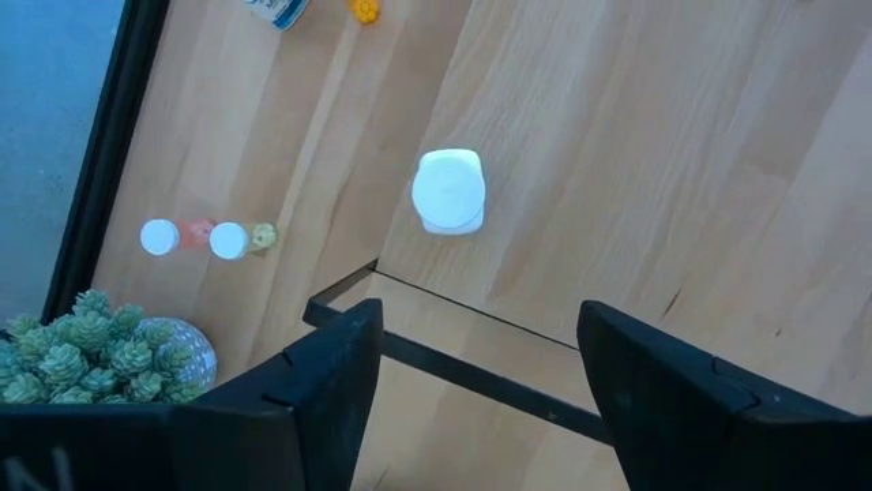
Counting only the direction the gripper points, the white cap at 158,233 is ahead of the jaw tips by 21.5 centimeters.
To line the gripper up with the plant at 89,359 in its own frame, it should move 24.9 centimeters to the left and 11.5 centimeters down.
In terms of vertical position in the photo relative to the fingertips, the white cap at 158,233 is further up.
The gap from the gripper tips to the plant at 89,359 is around 31.5 centimeters.
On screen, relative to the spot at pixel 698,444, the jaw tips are higher.
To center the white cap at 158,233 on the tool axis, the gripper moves 22.1 centimeters to the left and 4.5 centimeters down.
